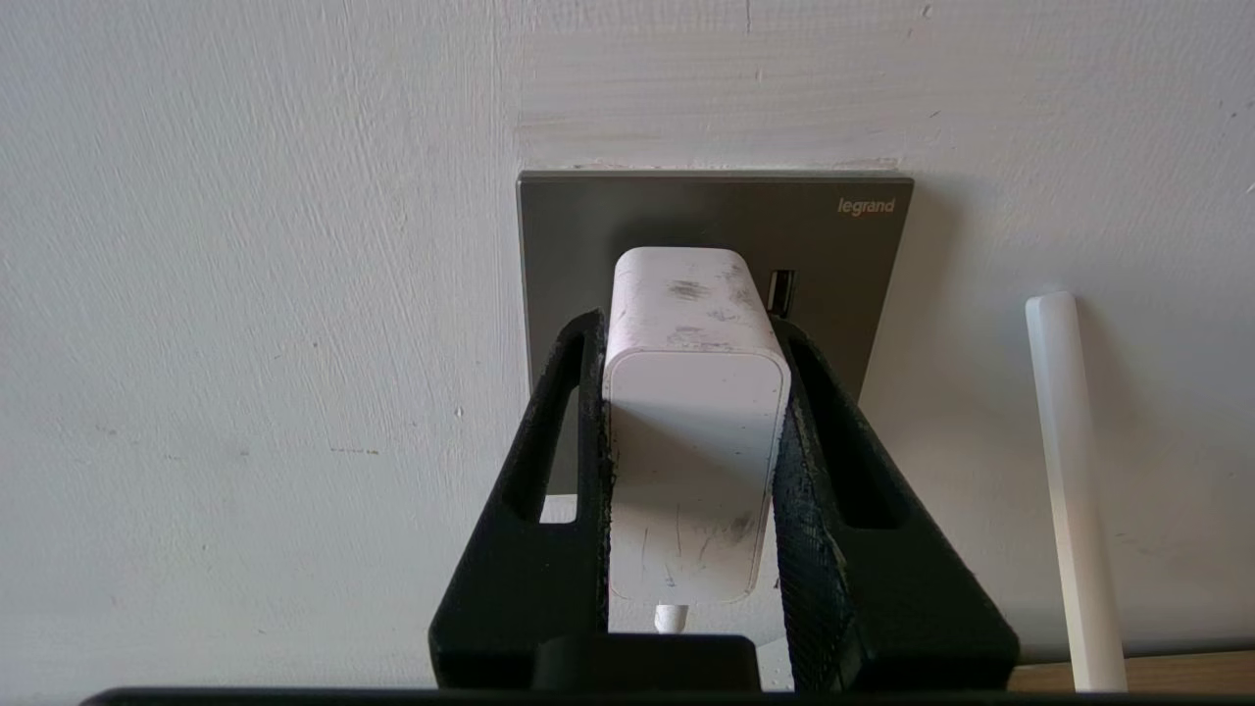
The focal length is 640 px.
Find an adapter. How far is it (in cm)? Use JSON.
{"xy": [695, 430], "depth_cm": 10.4}
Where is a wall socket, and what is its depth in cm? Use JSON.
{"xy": [843, 255], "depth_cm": 14.6}
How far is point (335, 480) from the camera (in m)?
0.183
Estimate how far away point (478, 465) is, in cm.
18.1
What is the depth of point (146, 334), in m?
0.156
